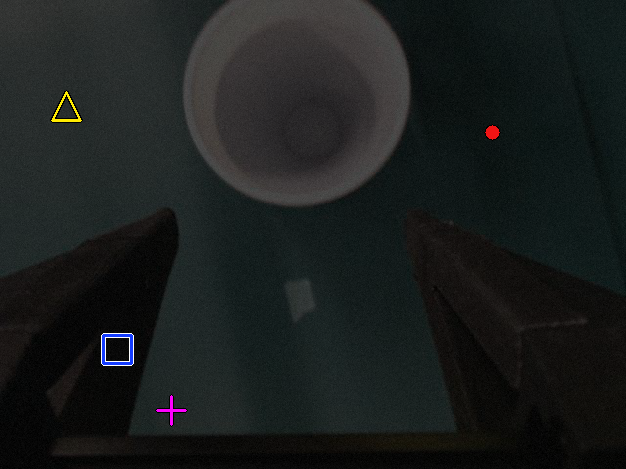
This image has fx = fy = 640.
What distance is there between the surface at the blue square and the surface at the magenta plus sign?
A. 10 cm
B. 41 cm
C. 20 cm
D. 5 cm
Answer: C. 20 cm
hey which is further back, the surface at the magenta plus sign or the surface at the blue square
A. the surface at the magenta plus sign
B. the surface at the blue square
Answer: A. the surface at the magenta plus sign
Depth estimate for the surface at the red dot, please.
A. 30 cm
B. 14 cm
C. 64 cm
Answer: A. 30 cm
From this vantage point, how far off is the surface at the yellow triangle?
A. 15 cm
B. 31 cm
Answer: B. 31 cm
